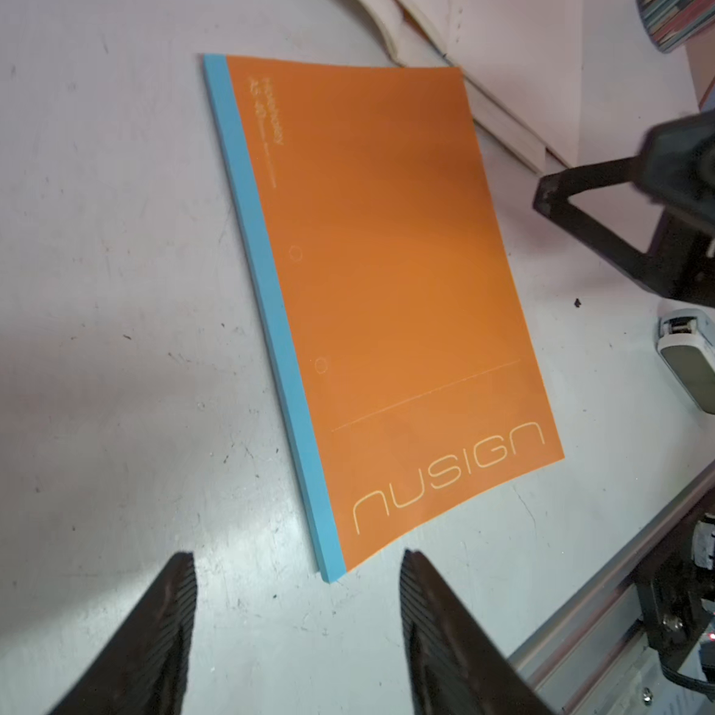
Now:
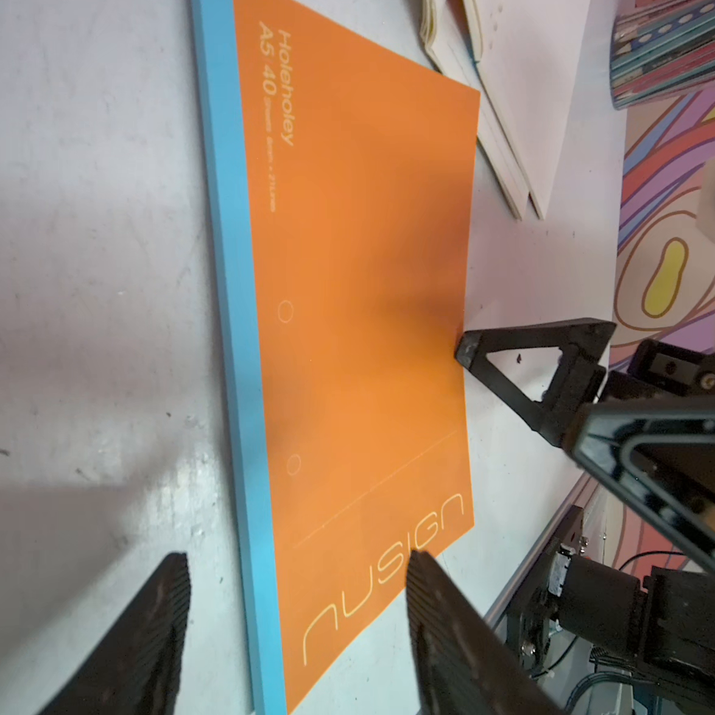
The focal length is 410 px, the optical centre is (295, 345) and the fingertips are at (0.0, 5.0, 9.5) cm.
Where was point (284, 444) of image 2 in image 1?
[309, 350]
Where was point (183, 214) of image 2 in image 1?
[217, 199]
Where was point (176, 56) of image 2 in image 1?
[203, 109]
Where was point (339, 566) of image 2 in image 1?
[382, 461]
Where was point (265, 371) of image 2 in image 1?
[286, 295]
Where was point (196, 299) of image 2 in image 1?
[233, 250]
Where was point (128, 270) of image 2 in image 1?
[187, 234]
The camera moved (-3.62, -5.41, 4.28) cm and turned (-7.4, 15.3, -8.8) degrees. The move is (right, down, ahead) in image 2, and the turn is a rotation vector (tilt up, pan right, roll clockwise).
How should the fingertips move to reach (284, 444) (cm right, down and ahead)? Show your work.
Same point in image 1: (309, 350)
Lens distortion: small
Without the rotation = (309, 350) rotated by (7.4, -15.3, 8.8) degrees = (201, 290)
Shift in y = 290 − 444 = -154 px
Pixels from centre = 290 − 345 = -55 px
Depth = (focal length × move down − pixels from centre × move ahead) ÷ shift = (410 × (-5.41) − (-55) × 4.28) ÷ (-154) = (-2218.1 − (-235.4)) ÷ (-154) = -1982.7 ÷ (-154) = 12.9 cm
Right of the camera ≈ -0.3 cm
Down from the camera ≈ 2.9 cm
Offset = (right, down, depth) − fingertips = (-0.3, 2.9, 12.9) − (0.0, 5.0, 9.5) = (-0.3, -2.1, 3.4) cm
Would closing now pinch that exact spot? no
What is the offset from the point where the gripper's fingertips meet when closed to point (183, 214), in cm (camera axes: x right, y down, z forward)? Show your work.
Same point in image 1: (217, 199)
Lens distortion: small
Without the rotation = (217, 199) rotated by (7.4, -15.3, 8.8) degrees = (118, 98)
Shift in y = 98 − 214 = -116 px
Pixels from centre = 98 − 345 = -247 px
Depth = (focal length × move down − pixels from centre × move ahead) ÷ shift = (410 × (-5.41) − (-247) × 4.28) ÷ (-116) = (-2218.1 − (-1057.16)) ÷ (-116) = -1160.94 ÷ (-116) = 10.0 cm
Right of the camera ≈ -2.7 cm
Down from the camera ≈ -3.0 cm
Offset = (right, down, depth) − fingertips = (-2.7, -3.0, 10.0) − (0.0, 5.0, 9.5) = (-2.7, -8.0, 0.5) cm
Would closing now pinch that exact spot? no
